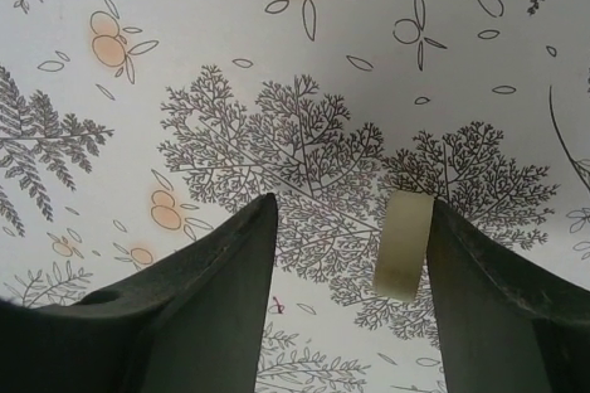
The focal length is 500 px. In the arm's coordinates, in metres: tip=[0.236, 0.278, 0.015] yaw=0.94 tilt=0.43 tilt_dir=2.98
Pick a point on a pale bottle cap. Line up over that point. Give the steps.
Pale bottle cap: pixel (403, 243)
Going straight down, the gripper lands at: (352, 198)
Offset right in the picture ≈ 0.018 m
Offset up in the picture ≈ -0.001 m
Picture right, in the arm's axes = (cos(yaw), sin(yaw)) = (cos(0.94), sin(0.94)) = (0.590, 0.808)
Picture up, in the arm's axes = (-sin(yaw), cos(yaw)) = (-0.808, 0.590)
Move = offset right × picture right + offset up × picture up = 0.018 × (0.590, 0.808) + (-0.001) × (-0.808, 0.590) = (0.011, 0.014) m
New position = tip + move = (0.236, 0.278) + (0.011, 0.014) = (0.247, 0.292) m
Distance to move = √(0.011² + 0.014²) = 0.018 m
Already lined up (within 0.02 m)? 0.018 < 0.02, so yes
